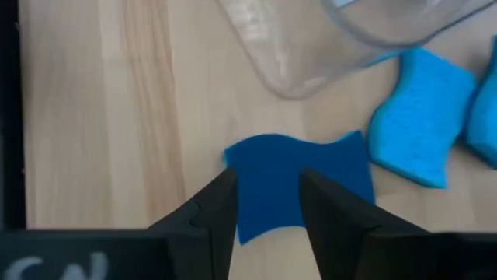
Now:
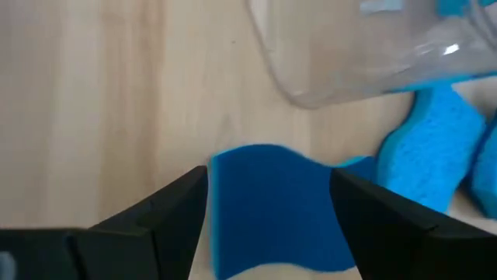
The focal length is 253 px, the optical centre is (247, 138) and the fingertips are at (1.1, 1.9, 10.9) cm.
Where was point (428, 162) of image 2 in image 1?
[418, 127]
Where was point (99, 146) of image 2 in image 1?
[139, 157]
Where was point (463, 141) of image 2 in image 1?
[454, 101]
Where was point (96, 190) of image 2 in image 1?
[142, 189]
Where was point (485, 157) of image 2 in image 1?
[476, 112]
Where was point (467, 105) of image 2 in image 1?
[454, 65]
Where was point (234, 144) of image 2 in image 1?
[240, 137]
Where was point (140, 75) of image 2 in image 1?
[160, 99]
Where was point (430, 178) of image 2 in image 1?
[422, 140]
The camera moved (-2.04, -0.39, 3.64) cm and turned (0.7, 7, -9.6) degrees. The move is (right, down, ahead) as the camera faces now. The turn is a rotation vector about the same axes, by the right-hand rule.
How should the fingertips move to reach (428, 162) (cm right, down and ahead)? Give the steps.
Match in image 1: (418, 127)
Lens distortion: small
Without the rotation = (418, 127) rotated by (-0.7, -7, 9.6) degrees = (376, 155)
Parallax in x = 376 - 428 = -52 px
Pixels from centre = 376 - 247 = 129 px
Depth = (focal length * move right - pixels from centre * move ahead) / parallax = (253 * (-2.04) - 129 * 3.64) / (-52) = (-516.12 - 469.56) / (-52) = -985.68 / (-52) = 19.0 cm
Right of the camera ~ 13.8 cm
Down from the camera ~ 1.9 cm
From the fingertips = (right, down, depth) - fingertips = (13.8, 1.9, 19.0) - (1.1, 1.9, 10.9) = (12.7, 0.0, 8.1) cm
Between the fingers? no
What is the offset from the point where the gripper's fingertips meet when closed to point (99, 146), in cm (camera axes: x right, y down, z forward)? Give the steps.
Match in image 1: (139, 157)
Lens distortion: small
Without the rotation = (139, 157) rotated by (-0.7, -7, 9.6) degrees = (98, 139)
Parallax in y = 139 - 146 = -7 px, too small to triangulate
Depth by eye ~ 12.9 cm
Right of the camera = (x - centre x) * depth / focal length = (99 - 247) * 12.9 / 253 = -7.5 cm
Down from the camera = (y - centre y) * depth / focal length = (146 - 138) * 12.9 / 253 = 0.4 cm
From the fingertips = (right, down, depth) - fingertips = (-7.5, 0.4, 12.9) - (1.1, 1.9, 10.9) = (-8.6, -1.5, 2.0) cm
Between the fingers? no
